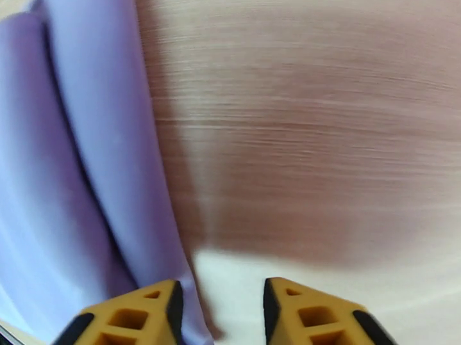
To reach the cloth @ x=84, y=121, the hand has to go left.
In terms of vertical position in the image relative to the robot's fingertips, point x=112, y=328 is further down.
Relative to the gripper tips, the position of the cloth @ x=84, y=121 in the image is higher.
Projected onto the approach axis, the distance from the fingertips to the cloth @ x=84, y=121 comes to 0.021 m.
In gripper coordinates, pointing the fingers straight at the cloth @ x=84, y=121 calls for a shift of 0.048 m to the left and 0.058 m up.
